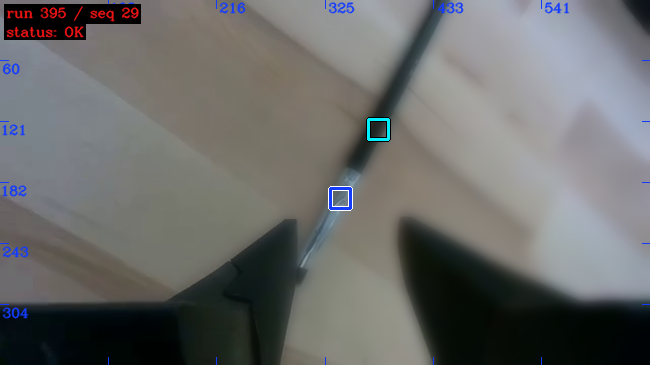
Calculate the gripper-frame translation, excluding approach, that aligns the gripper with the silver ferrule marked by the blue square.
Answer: Left: 0.4 centimetres, up: 0.4 centimetres.
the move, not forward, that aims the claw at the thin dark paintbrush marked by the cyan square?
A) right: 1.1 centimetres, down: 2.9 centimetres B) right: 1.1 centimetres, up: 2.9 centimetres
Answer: B
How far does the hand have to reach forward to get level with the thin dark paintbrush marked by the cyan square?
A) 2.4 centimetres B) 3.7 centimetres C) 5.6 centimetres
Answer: B
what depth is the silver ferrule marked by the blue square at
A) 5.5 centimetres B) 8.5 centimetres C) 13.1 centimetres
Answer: C
